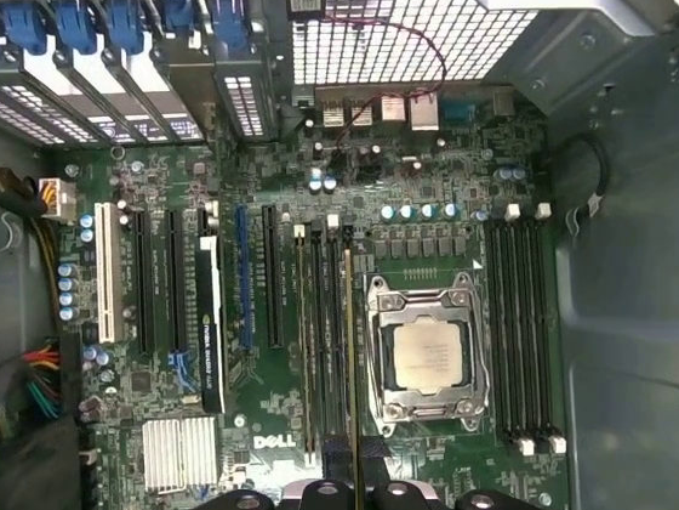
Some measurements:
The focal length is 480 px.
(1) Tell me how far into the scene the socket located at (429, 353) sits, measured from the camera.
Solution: 30.3 centimeters.
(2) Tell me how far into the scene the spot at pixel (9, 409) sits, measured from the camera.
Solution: 22.8 centimeters.
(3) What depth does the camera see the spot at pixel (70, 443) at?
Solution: 26.0 centimeters.
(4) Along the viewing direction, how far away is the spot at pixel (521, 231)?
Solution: 31.6 centimeters.
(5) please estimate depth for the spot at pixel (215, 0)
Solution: 18.3 centimeters.
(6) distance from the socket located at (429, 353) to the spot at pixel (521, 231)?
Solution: 10.0 centimeters.
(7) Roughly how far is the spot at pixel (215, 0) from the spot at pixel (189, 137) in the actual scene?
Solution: 12.8 centimeters.
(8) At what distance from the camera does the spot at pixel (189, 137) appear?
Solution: 30.0 centimeters.
